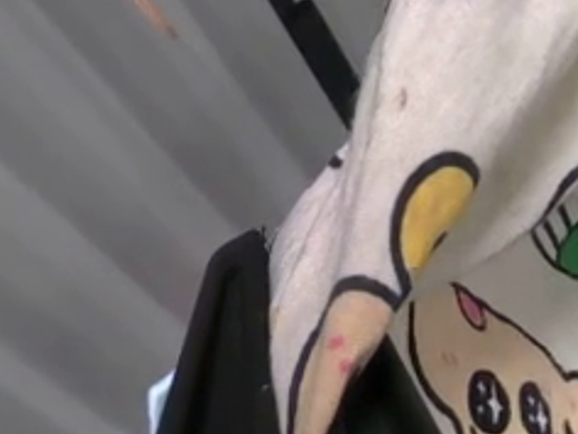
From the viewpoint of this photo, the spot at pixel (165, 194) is 143.0 cm away.
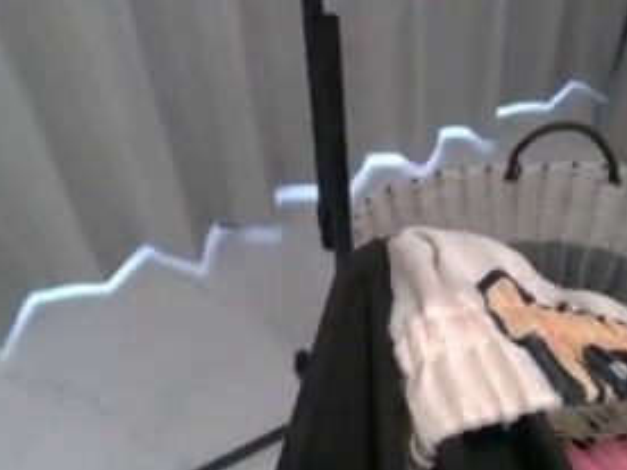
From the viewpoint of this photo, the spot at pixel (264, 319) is 143.6 cm away.
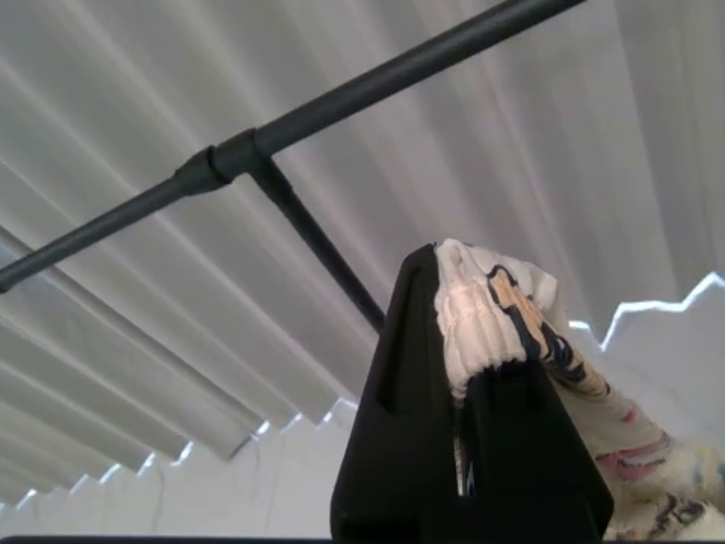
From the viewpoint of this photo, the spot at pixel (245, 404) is 166.6 cm away.
